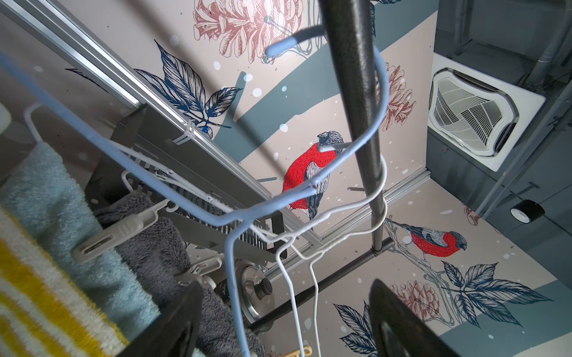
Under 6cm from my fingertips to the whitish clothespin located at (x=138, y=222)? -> No.
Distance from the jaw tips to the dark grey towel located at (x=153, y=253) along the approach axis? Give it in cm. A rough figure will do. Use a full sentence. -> The axial distance from the jaws to the dark grey towel located at (x=153, y=253) is 9cm.
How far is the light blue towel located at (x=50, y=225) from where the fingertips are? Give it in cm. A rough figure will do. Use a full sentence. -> Measured from the fingertips, the light blue towel located at (x=50, y=225) is 18cm away.
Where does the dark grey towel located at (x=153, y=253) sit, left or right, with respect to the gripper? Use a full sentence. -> The dark grey towel located at (x=153, y=253) is positioned to the gripper's left.
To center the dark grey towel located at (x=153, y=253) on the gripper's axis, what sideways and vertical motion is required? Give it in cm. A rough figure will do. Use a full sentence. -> It's 13cm to the left and 7cm down in the gripper's frame.
